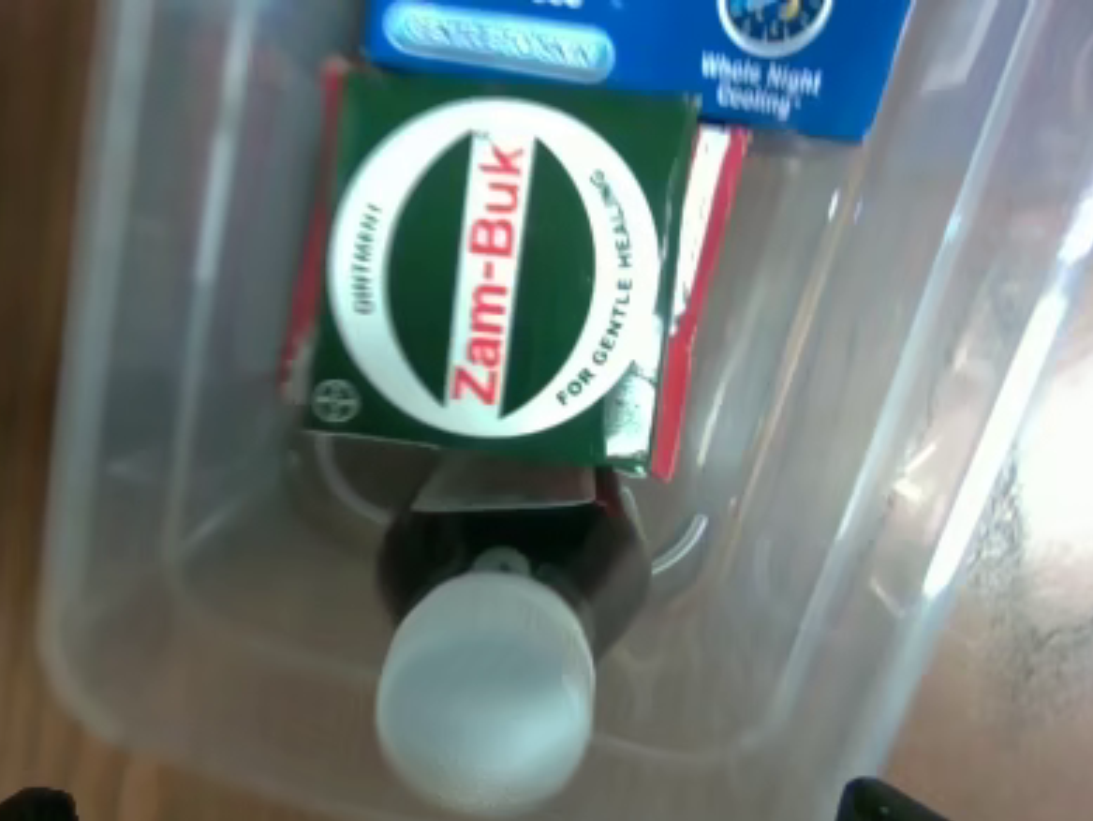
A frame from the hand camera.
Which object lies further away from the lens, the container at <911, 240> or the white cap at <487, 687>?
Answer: The container.
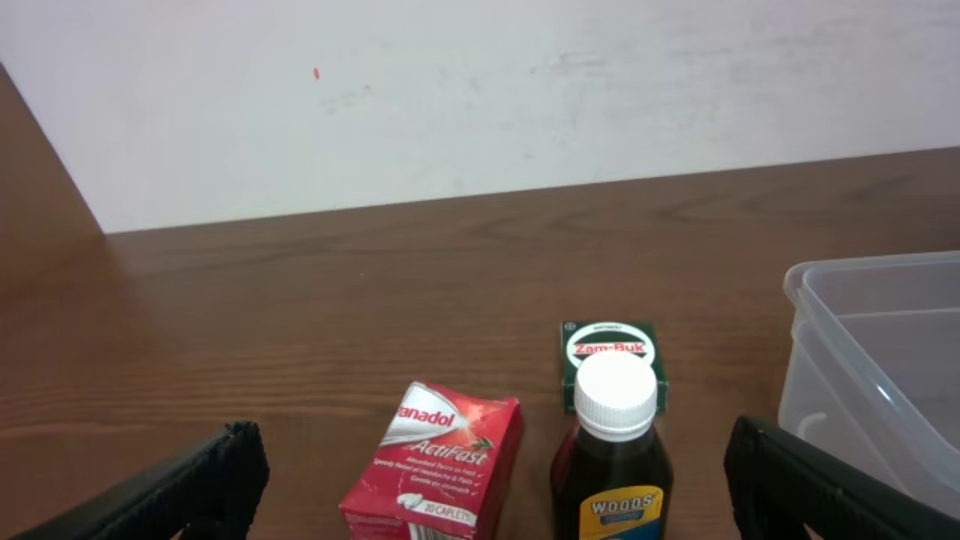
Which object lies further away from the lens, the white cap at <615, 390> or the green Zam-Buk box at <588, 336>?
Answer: The green Zam-Buk box.
